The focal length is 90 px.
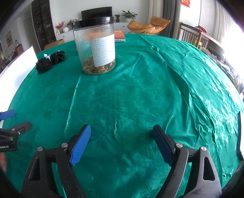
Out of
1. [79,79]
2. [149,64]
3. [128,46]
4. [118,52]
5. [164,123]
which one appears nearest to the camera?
[164,123]

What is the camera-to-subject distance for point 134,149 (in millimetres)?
101

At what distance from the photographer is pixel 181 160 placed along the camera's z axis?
4.9 centimetres

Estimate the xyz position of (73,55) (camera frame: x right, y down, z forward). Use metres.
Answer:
(-0.171, -0.163, 0.276)

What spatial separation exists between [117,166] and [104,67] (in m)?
0.18

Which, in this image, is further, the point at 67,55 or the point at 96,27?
the point at 67,55

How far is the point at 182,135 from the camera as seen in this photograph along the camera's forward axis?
106 millimetres

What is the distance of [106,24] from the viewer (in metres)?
0.12

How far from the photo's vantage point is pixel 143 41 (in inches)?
13.53

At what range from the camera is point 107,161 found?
0.303ft

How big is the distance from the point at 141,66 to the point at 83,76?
0.435ft

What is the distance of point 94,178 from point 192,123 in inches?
6.27

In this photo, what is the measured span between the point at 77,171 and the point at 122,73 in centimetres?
18.7

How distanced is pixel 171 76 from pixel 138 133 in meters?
0.15

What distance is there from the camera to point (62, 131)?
114 millimetres

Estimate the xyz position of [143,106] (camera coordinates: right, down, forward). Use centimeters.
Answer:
(3.4, 1.0, 13.9)

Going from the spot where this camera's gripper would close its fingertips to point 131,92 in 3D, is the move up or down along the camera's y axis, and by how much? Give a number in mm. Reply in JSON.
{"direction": "up", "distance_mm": 50}

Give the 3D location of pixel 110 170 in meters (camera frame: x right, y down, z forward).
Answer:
(-0.011, 0.080, 0.085)

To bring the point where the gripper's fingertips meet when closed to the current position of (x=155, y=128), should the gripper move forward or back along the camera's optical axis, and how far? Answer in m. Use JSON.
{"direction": "back", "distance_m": 0.027}

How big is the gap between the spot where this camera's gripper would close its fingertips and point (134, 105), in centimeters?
3.7

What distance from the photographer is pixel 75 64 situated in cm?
23.1

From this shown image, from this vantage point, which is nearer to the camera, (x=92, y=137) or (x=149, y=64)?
(x=92, y=137)

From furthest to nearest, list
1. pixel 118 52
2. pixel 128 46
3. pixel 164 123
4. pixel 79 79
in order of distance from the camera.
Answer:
pixel 128 46
pixel 118 52
pixel 79 79
pixel 164 123

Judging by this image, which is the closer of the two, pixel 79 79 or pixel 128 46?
pixel 79 79

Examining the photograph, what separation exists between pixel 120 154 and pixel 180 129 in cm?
9.2

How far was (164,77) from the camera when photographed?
0.18m

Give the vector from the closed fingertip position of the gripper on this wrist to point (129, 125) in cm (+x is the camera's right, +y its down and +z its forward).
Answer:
(1.0, -0.4, -0.7)
